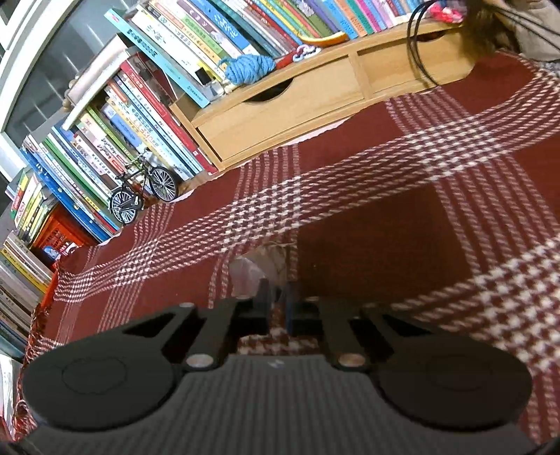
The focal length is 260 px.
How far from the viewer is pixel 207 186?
360mm

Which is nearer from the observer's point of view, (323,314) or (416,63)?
(323,314)

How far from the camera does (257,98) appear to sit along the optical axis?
329mm

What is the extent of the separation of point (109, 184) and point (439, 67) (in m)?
0.597

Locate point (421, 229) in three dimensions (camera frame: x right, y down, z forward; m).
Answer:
(0.100, 0.004, 0.162)

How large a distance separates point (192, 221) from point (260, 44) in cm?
27.5

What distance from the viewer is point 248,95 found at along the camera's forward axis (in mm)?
319

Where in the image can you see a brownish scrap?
(278,254)

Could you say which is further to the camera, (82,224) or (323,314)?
(82,224)

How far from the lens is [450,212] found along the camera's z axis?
0.513ft

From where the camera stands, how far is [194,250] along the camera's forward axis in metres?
0.276

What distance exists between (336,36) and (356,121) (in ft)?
0.405

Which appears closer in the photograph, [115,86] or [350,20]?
[350,20]

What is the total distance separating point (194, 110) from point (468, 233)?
0.378 meters

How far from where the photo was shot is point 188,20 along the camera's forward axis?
28.1 cm

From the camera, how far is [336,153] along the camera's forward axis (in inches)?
10.31

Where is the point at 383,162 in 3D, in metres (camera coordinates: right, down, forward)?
(0.097, -0.056, 0.221)

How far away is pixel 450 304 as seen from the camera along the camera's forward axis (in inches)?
4.79

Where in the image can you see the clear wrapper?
(247, 277)
